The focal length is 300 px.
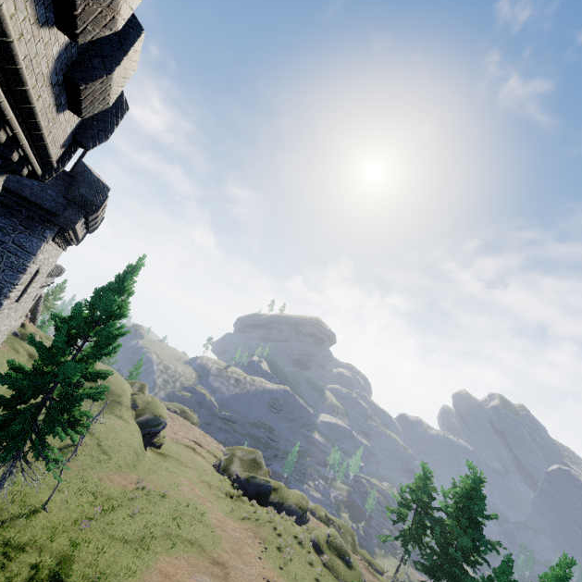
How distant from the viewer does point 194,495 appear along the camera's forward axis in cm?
3265

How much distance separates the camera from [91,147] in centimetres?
788

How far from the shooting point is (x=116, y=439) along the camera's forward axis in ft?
112

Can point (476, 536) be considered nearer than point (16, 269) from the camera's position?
No

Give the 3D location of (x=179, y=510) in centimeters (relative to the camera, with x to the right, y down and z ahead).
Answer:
(-1023, 2018, 2733)

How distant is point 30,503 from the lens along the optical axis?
18.0 meters

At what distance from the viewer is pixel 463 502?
23.8m

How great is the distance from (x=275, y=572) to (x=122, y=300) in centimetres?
2462

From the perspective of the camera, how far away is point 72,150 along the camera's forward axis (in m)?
7.72

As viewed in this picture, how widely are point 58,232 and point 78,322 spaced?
5754mm

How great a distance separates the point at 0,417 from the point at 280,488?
35.7 meters

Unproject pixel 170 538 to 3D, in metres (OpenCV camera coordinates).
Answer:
(-9.03, 18.52, 22.27)

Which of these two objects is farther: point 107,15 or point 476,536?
point 476,536

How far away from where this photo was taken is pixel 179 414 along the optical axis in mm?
76992

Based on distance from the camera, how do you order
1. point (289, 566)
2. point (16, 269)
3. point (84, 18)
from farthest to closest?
point (289, 566), point (16, 269), point (84, 18)

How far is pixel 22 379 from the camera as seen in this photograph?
12.9 m

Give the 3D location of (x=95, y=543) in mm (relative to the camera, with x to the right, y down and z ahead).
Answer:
(-11442, 14795, 17418)

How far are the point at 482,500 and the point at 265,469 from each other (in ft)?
109

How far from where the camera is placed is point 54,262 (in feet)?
72.2

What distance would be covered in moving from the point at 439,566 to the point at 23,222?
35614 mm

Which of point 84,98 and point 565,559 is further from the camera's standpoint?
point 565,559

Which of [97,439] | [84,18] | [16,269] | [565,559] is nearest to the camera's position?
[84,18]

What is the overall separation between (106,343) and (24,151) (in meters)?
11.0
